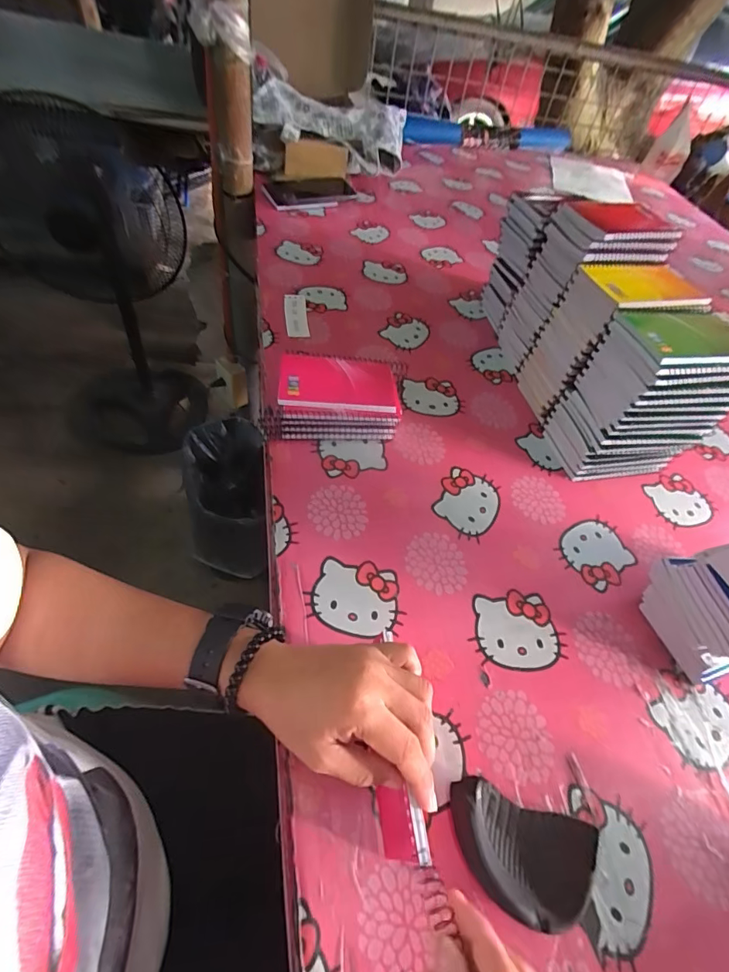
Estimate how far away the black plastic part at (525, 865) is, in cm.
31.0
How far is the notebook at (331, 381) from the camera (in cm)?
52.0
